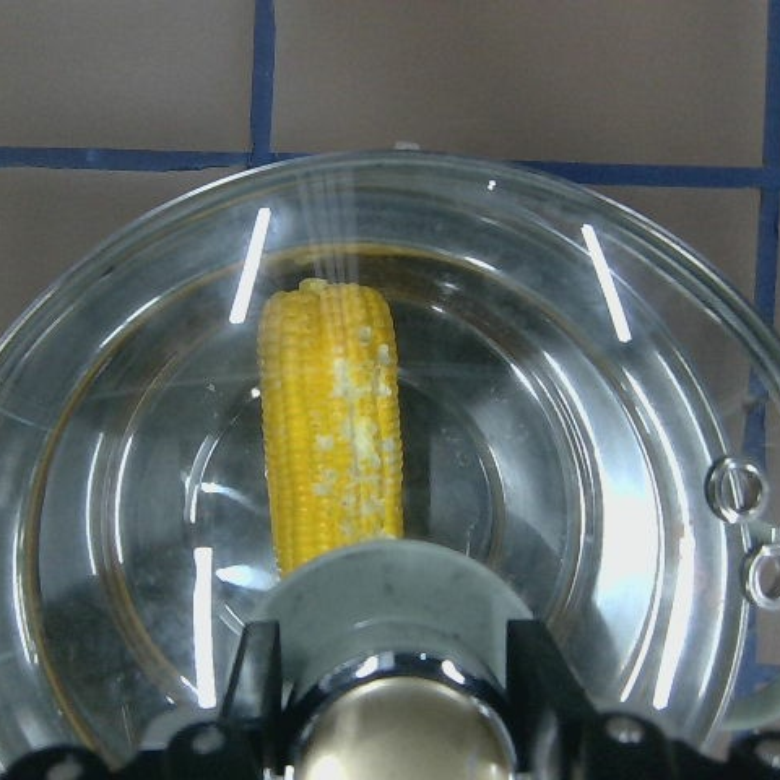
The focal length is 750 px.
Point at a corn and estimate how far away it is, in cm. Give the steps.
Pixel: (327, 353)
Edges: (264, 428), (399, 420)
Apparent span = √((399 − 264)² + (428 − 420)²) = 135 px
True span ≈ 4.9 cm
Depth = focal length × true span ÷ apparent span = 750 × 4.9 ÷ 135 = 27.2 cm
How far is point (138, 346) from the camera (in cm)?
23.4
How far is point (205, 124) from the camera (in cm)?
35.2
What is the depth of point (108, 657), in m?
0.256
